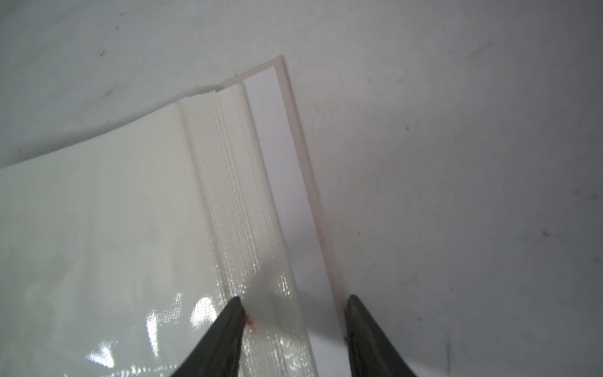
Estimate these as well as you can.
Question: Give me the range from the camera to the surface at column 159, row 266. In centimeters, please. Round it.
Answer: Roughly 11cm from the viewpoint.

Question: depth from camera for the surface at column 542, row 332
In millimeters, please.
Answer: The surface at column 542, row 332 sits about 76mm away.

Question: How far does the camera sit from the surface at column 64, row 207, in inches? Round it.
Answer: Roughly 5in.

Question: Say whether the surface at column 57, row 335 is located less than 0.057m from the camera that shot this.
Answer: no

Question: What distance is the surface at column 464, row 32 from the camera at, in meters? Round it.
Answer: Somewhere near 0.08m.

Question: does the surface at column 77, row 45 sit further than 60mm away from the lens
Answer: yes

